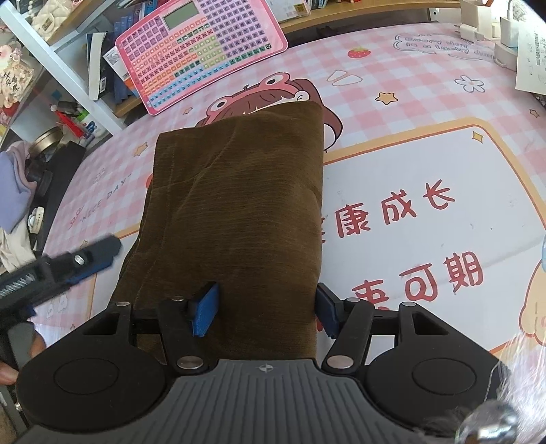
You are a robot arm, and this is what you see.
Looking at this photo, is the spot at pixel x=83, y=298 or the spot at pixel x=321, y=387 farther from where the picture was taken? spot at pixel x=83, y=298
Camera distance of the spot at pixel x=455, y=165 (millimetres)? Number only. 169
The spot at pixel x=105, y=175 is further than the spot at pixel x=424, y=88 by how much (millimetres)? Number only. 216
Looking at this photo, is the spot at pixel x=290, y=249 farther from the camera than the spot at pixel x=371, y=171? no
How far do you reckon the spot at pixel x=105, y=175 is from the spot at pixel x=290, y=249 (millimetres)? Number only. 474
